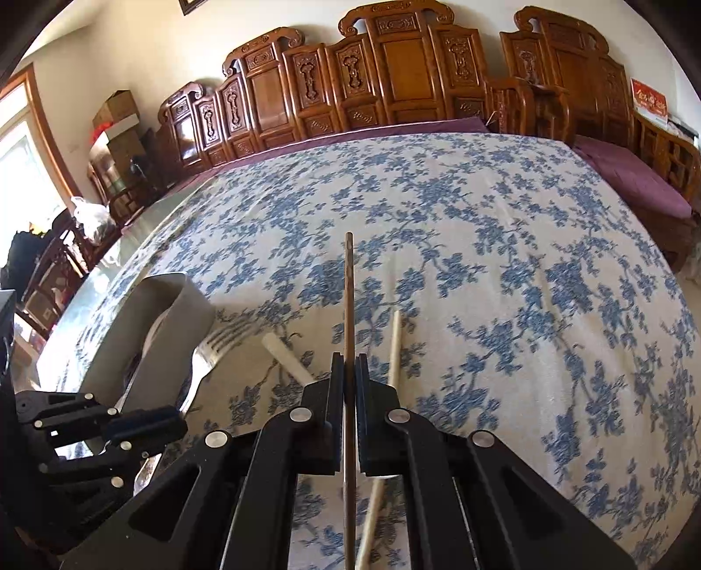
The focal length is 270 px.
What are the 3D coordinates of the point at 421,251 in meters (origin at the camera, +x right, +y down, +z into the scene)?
(0.071, -0.044, 0.257)

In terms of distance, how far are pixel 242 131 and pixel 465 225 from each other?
1.483 metres

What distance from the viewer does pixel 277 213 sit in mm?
393

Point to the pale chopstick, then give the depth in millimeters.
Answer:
(394, 347), 191 millimeters

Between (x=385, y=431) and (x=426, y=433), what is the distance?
0.013 m

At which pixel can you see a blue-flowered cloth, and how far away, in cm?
[503, 272], 21.4 cm

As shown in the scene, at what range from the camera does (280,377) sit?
7.88 inches

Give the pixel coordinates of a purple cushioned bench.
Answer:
(635,180)

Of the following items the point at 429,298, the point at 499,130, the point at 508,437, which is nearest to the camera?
the point at 508,437

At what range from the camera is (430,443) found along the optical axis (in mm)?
66

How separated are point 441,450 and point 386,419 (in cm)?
2.1

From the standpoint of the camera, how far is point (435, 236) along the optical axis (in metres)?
0.266

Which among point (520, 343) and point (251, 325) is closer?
point (520, 343)

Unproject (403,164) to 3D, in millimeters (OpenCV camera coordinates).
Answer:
(92, -221, 409)

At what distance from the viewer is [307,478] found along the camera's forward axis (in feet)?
0.470

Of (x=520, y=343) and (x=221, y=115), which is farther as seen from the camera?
(x=221, y=115)

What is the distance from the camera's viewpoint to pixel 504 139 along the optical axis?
43.1 cm

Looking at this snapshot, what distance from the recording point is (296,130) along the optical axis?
1.167 m

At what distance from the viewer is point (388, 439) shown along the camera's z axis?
0.234ft

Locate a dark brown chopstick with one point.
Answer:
[349, 290]

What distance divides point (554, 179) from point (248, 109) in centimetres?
148.1
